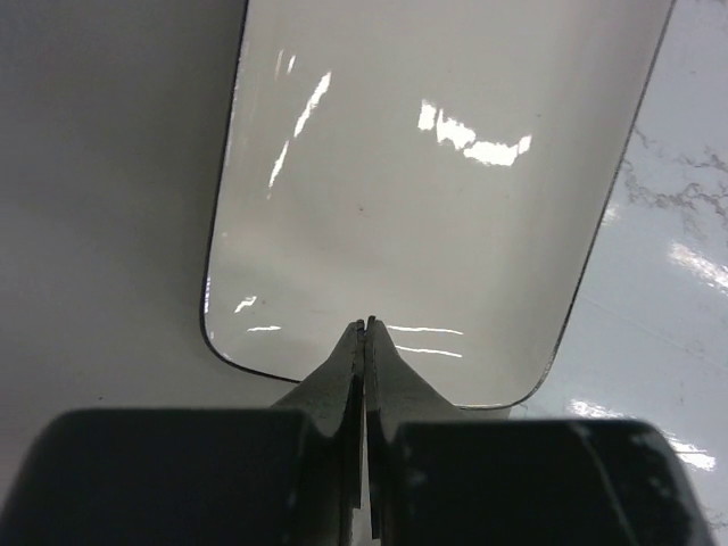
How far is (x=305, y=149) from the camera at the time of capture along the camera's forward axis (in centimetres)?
18.5

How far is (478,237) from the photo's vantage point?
200mm

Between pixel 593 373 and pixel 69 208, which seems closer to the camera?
pixel 69 208

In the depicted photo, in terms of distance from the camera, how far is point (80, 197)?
0.191 m

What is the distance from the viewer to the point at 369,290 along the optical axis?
20.3cm

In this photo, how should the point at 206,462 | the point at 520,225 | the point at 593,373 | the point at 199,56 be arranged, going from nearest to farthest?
1. the point at 206,462
2. the point at 199,56
3. the point at 520,225
4. the point at 593,373

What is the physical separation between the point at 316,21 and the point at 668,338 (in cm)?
23.9

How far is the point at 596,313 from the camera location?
23.4 centimetres

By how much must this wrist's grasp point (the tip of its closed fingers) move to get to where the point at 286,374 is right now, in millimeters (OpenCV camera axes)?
(-38, 28, 59)

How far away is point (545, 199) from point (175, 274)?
0.173 metres

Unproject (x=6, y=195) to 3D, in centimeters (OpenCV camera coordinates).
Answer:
(-15.5, -3.4, 18.8)

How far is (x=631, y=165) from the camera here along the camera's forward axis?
0.216m

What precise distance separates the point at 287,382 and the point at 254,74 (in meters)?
0.141

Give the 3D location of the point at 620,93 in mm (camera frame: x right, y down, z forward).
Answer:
(113, -82, 199)

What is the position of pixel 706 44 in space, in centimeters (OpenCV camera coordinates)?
(15.6, -10.7, 20.5)

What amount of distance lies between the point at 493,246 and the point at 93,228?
0.582 ft

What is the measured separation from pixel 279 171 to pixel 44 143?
3.88 inches

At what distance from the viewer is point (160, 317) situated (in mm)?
208

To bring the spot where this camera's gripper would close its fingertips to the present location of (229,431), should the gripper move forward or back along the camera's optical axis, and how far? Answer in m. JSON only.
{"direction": "back", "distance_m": 0.115}

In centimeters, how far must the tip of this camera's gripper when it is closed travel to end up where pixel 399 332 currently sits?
6.3

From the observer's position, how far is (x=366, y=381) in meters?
0.093

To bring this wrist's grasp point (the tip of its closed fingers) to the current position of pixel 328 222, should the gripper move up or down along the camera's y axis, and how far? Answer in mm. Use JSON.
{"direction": "up", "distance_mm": 41}

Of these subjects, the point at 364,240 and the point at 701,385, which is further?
the point at 701,385

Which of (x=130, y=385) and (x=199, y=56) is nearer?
(x=199, y=56)

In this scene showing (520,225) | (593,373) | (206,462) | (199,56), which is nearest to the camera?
(206,462)

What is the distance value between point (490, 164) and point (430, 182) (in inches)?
1.08

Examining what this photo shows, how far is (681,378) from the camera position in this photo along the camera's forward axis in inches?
9.88
